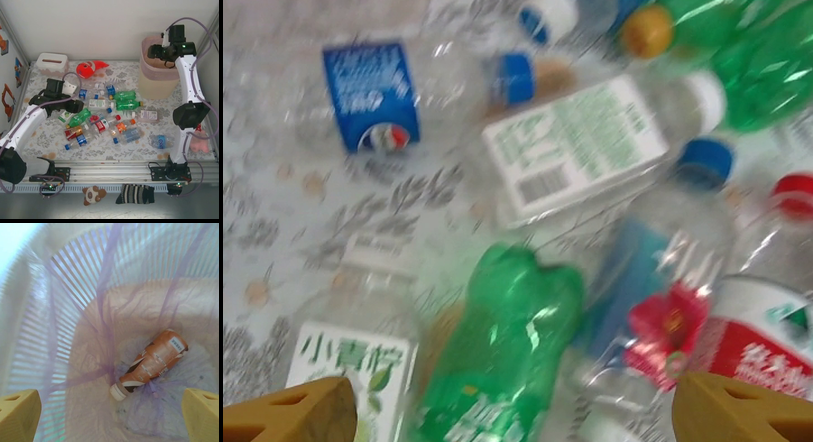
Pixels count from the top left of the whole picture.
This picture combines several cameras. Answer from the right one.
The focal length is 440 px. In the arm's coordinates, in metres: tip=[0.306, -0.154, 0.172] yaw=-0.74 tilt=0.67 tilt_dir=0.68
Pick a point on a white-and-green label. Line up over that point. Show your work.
White-and-green label: pixel (381, 410)
Going straight down, the gripper lands at: (485, 360)
Gap right in the image ~ -0.048 m
Gap up in the image ~ -0.023 m
Image right, in the arm's axes = (cos(yaw), sin(yaw)) = (cos(-0.74), sin(-0.74)) = (0.738, -0.674)
Image up, in the arm's axes = (-sin(yaw), cos(yaw)) = (0.674, 0.738)
Move = gap right * image right + gap up * image up = -0.048 * (0.738, -0.674) + (-0.023) * (0.674, 0.738) = (-0.051, 0.015) m
Target = tip + move = (0.306, -0.154) + (-0.051, 0.015) = (0.255, -0.139) m
Distance to move = sqrt((-0.051)**2 + 0.015**2) = 0.053 m
Lined up to begin with (within 0.02 m)? 0.053 >= 0.02, so no
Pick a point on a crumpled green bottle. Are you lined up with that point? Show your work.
Crumpled green bottle: pixel (493, 379)
Going straight down, the gripper lands at: (485, 360)
Gap right in the image ~ 0.004 m
Gap up in the image ~ -0.007 m
Image right, in the arm's axes = (cos(yaw), sin(yaw)) = (cos(-0.74), sin(-0.74)) = (0.738, -0.674)
Image up, in the arm's axes = (-sin(yaw), cos(yaw)) = (0.674, 0.738)
Move = gap right * image right + gap up * image up = 0.004 * (0.738, -0.674) + (-0.007) * (0.674, 0.738) = (-0.002, -0.008) m
Target = tip + move = (0.306, -0.154) + (-0.002, -0.008) = (0.304, -0.162) m
Distance to move = sqrt((-0.002)**2 + (-0.008)**2) = 0.008 m
Lined up (within 0.02 m)? 0.008 < 0.02, so yes
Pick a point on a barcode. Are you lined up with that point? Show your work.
Barcode: pixel (543, 184)
Going straight down, the gripper lands at: (485, 360)
Gap right in the image ~ 0.032 m
Gap up in the image ~ 0.090 m
Image right, in the arm's axes = (cos(yaw), sin(yaw)) = (cos(-0.74), sin(-0.74)) = (0.738, -0.674)
Image up, in the arm's axes = (-sin(yaw), cos(yaw)) = (0.674, 0.738)
Move = gap right * image right + gap up * image up = 0.032 * (0.738, -0.674) + 0.090 * (0.674, 0.738) = (0.084, 0.045) m
Target = tip + move = (0.306, -0.154) + (0.084, 0.045) = (0.390, -0.109) m
Distance to move = sqrt(0.084**2 + 0.045**2) = 0.095 m
Lined up (within 0.02 m)? 0.095 >= 0.02, so no
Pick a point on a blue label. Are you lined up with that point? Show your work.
Blue label: pixel (370, 92)
Going straight down, the gripper lands at: (485, 360)
Gap right in the image ~ -0.058 m
Gap up in the image ~ 0.131 m
Image right, in the arm's axes = (cos(yaw), sin(yaw)) = (cos(-0.74), sin(-0.74)) = (0.738, -0.674)
Image up, in the arm's axes = (-sin(yaw), cos(yaw)) = (0.674, 0.738)
Move = gap right * image right + gap up * image up = -0.058 * (0.738, -0.674) + 0.131 * (0.674, 0.738) = (0.045, 0.136) m
Target = tip + move = (0.306, -0.154) + (0.045, 0.136) = (0.351, -0.018) m
Distance to move = sqrt(0.045**2 + 0.136**2) = 0.143 m
Lined up (within 0.02 m)? 0.143 >= 0.02, so no
